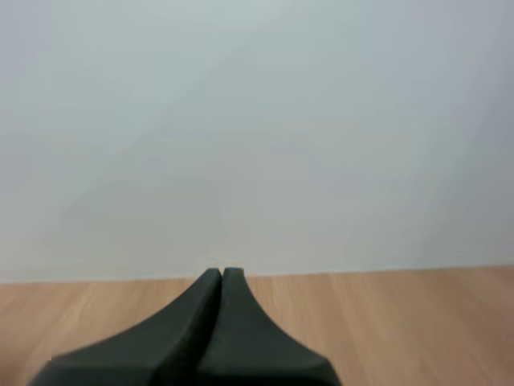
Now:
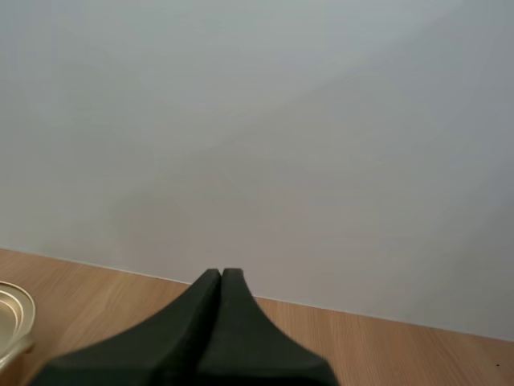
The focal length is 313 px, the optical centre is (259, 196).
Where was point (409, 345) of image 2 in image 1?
[422, 291]
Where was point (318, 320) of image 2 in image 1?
[320, 286]
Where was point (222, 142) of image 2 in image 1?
[174, 107]
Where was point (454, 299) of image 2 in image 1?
[458, 233]
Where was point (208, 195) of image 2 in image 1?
[171, 171]
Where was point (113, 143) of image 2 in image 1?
[54, 133]
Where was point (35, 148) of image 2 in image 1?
out of view
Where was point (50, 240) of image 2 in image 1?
[7, 261]
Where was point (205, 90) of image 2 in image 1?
[142, 51]
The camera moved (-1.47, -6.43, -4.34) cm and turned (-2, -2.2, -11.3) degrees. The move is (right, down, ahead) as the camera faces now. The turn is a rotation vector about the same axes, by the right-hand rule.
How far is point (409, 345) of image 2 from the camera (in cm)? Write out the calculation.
Match in image 1: (422, 291)
Lens distortion: small
Corrected for the turn = (422, 291) rotated by (2, 2.2, 11.3) degrees = (414, 312)
Parallax in y = 312 - 345 = -33 px
Pixels from centre = 312 - 196 = 116 px
Depth = (focal length · move down - pixels from centre · move ahead) / parallax = (313 · (-6.43) - 116 · (-4.34)) / (-33) = (-2012.59 - (-503.44)) / (-33) = -1509.15 / (-33) = 45.7 cm
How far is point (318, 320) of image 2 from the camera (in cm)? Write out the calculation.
Match in image 1: (320, 286)
Lens distortion: small
Corrected for the turn = (320, 286) rotated by (2, 2.2, 11.3) degrees = (314, 286)
Parallax in y = 286 - 320 = -34 px
Pixels from centre = 286 - 196 = 90 px
Depth = (focal length · move down - pixels from centre · move ahead) / parallax = (313 · (-6.43) - 90 · (-4.34)) / (-34) = (-2012.59 - (-390.6)) / (-34) = -1621.99 / (-34) = 47.7 cm
